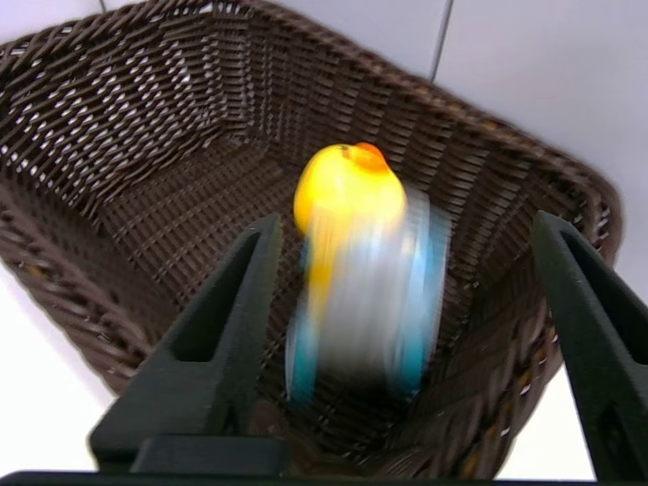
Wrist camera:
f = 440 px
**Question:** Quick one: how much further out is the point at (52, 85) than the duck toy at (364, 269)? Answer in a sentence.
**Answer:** The point at (52, 85) sits 0.054 m further back.

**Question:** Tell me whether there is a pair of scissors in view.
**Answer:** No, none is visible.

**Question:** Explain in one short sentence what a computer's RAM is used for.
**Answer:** RAM temporarily holds the data and programs that a computer is actively using.

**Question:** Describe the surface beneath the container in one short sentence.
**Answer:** It is a plain, white or pale surface.

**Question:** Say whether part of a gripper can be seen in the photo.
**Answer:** Yes, it can.

